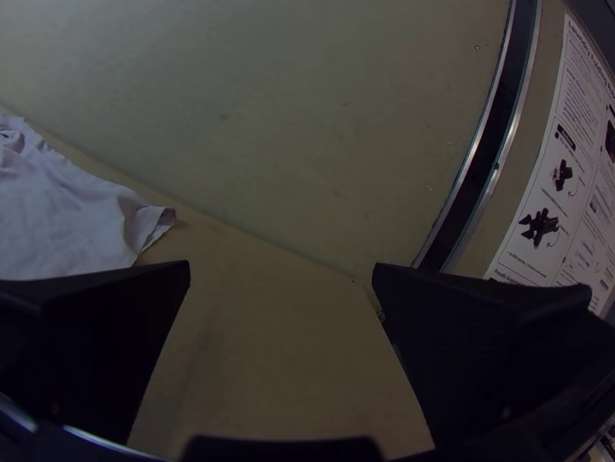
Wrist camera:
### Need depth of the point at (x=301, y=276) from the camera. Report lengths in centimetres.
49.5cm

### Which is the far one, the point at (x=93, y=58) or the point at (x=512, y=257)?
The point at (x=512, y=257)

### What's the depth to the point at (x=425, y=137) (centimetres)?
54.5cm

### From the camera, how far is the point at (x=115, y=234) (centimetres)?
30.3cm

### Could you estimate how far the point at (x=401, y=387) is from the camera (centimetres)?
31.8cm

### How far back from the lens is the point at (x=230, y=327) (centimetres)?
29.3cm

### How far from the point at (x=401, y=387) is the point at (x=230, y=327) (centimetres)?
22.3cm

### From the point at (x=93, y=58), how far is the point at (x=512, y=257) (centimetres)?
112.0cm

